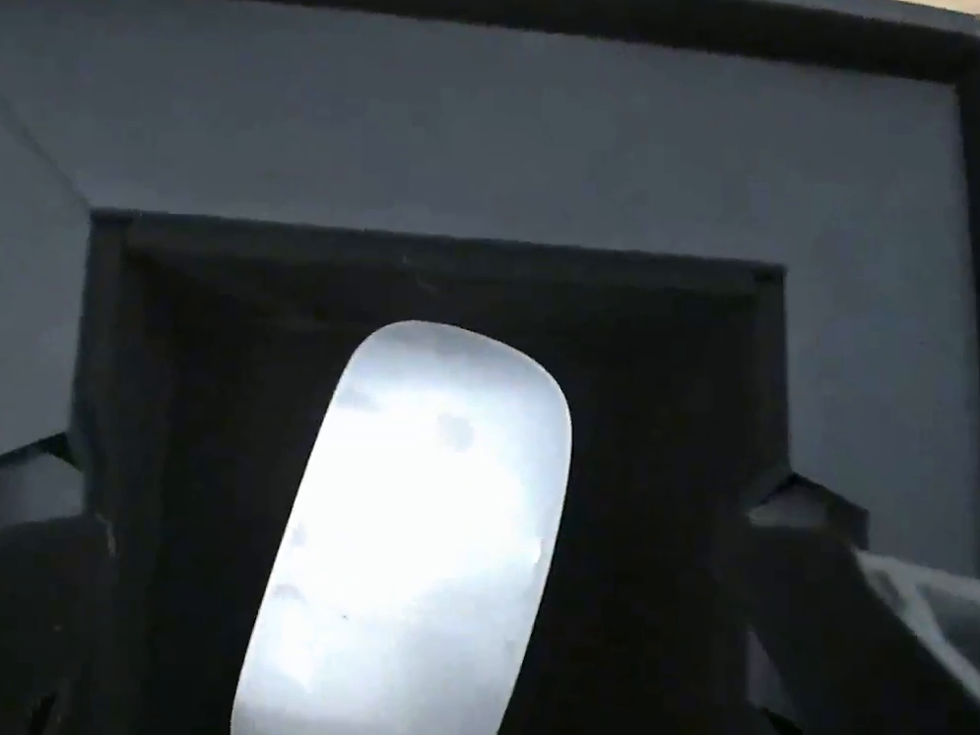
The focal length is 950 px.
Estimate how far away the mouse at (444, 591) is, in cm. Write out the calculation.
True span ≈ 5.7 cm
Edges: (281, 537), (535, 621)
Span in the image = √((535 - 281)² + (621 - 537)²) = 268 px
Depth = focal length · true span / span in the image = 950 · 5.7 / 268 = 20.2 cm
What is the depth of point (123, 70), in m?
0.162
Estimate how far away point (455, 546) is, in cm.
20.3
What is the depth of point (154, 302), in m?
0.184
